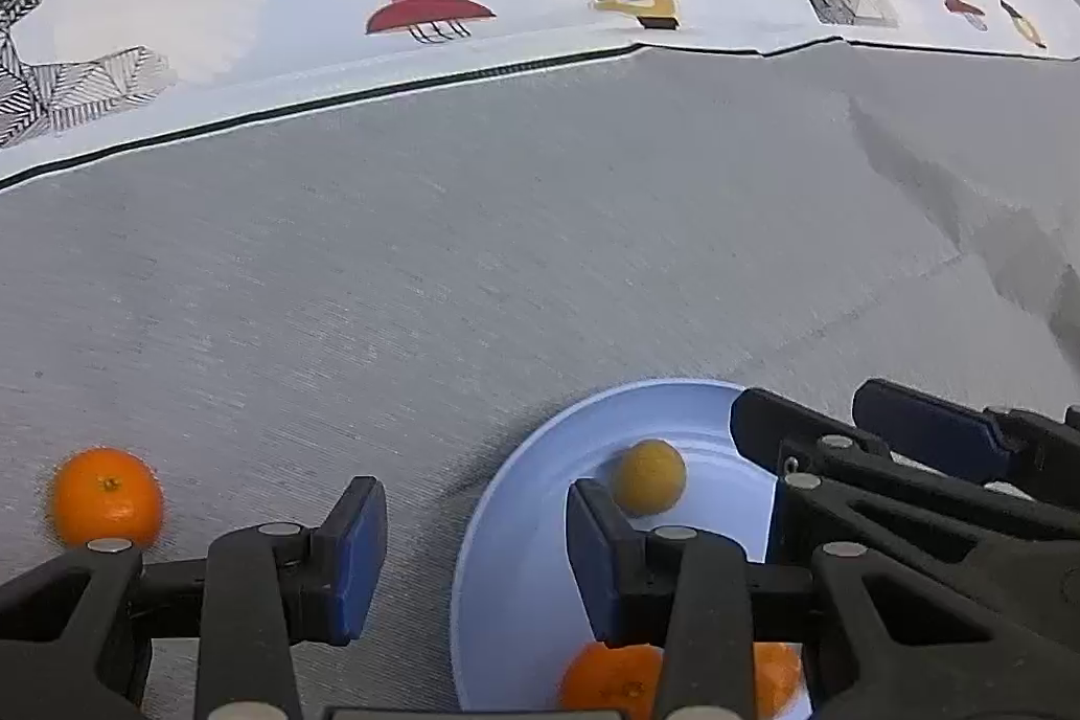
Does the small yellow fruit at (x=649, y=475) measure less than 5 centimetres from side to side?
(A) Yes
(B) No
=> (A) Yes
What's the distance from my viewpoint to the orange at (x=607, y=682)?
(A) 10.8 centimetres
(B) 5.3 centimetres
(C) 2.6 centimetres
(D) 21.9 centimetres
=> (D) 21.9 centimetres
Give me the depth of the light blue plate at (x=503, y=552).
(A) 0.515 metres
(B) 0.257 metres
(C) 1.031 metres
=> (B) 0.257 metres
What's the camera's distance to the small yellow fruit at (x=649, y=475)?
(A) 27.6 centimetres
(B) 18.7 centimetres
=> (A) 27.6 centimetres
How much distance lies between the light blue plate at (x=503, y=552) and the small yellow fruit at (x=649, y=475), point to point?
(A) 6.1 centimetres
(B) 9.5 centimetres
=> (A) 6.1 centimetres
